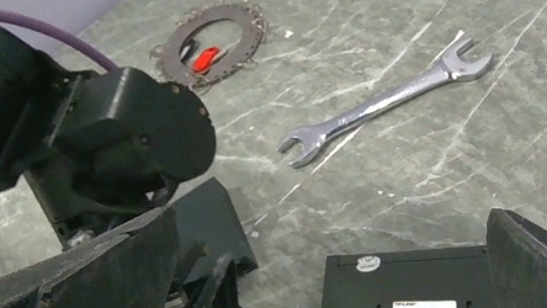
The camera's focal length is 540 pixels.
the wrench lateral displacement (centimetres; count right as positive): +9.7
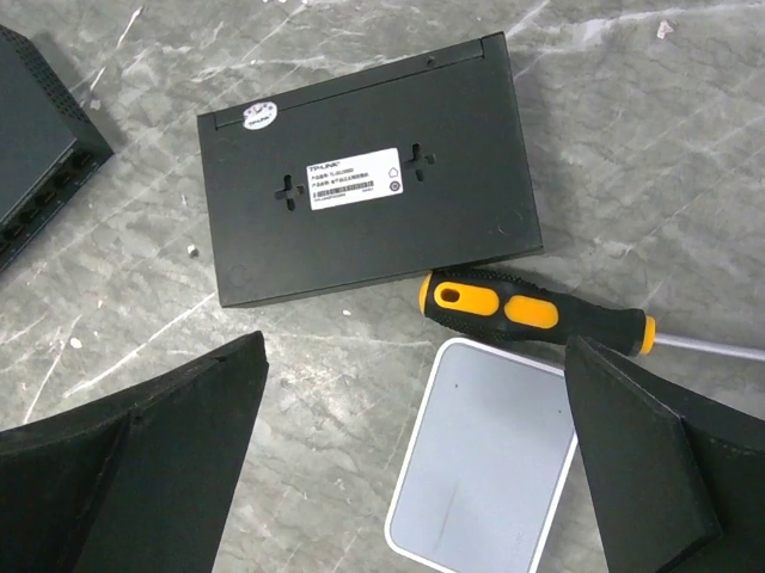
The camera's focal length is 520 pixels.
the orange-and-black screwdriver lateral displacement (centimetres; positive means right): +2.5
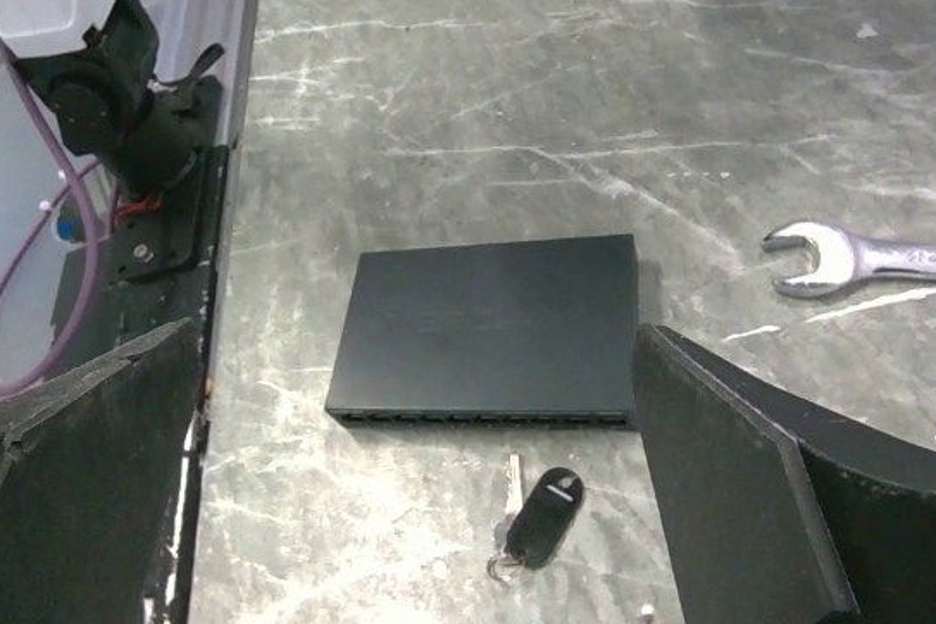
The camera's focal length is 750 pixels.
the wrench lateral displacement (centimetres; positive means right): +20.9
